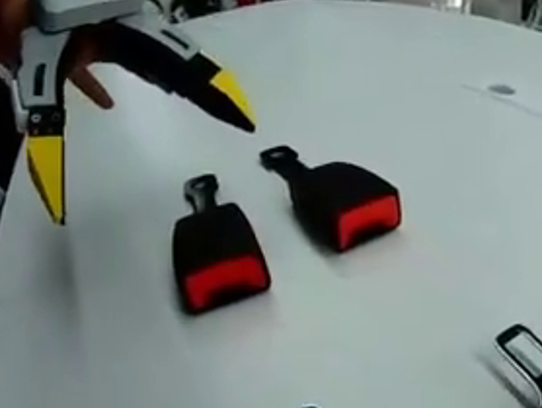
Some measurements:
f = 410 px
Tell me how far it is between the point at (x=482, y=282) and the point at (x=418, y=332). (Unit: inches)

approx. 2.2 inches

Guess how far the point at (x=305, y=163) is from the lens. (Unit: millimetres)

approx. 363 millimetres

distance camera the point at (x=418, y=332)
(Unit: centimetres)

approx. 19.4 centimetres

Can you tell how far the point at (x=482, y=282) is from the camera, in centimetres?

approx. 21.3 centimetres

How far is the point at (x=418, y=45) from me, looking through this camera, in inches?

approx. 27.7 inches

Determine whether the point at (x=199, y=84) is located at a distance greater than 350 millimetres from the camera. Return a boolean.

false

